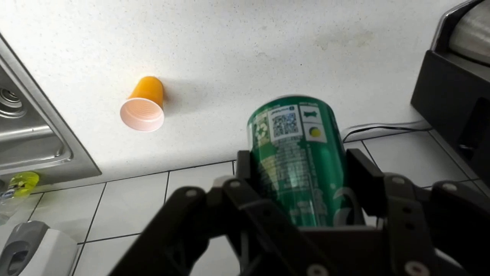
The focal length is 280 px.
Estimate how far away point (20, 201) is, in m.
0.79
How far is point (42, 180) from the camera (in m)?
0.85
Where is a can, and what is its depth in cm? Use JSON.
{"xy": [299, 161], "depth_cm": 13.9}
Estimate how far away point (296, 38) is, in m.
0.63
